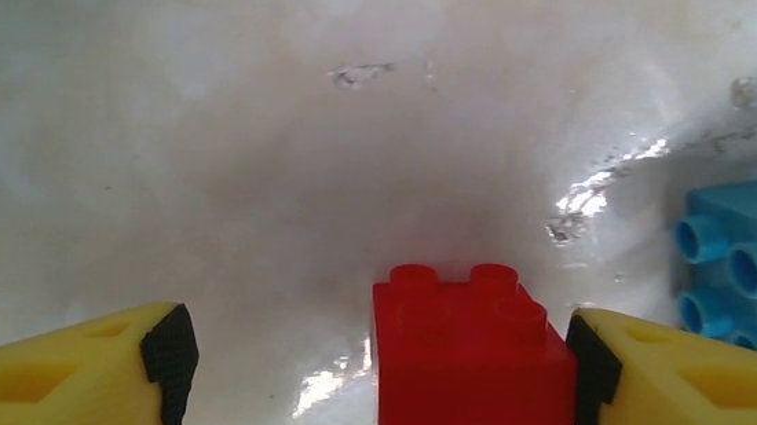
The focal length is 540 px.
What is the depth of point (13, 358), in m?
0.070
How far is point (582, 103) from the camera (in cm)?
11.0
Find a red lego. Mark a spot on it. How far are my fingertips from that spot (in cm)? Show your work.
Where the fingertips would meet: at (378, 332), depth ≈ 9.4 cm
Red lego: at (475, 372), depth ≈ 8.4 cm
Forward = object depth - fingertip depth = 8.4 - 9.4 = -1.0 cm
Right of the fingertips ≈ 1.5 cm
Down from the fingertips ≈ 0.3 cm
Straight-line distance = sqrt(forward^2 + right^2 + down^2) = sqrt((-1.0)^2 + 1.5^2 + 0.3^2) = 1.8 cm
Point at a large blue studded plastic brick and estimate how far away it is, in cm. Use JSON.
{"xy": [748, 237], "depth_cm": 9.5}
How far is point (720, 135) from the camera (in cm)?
11.2
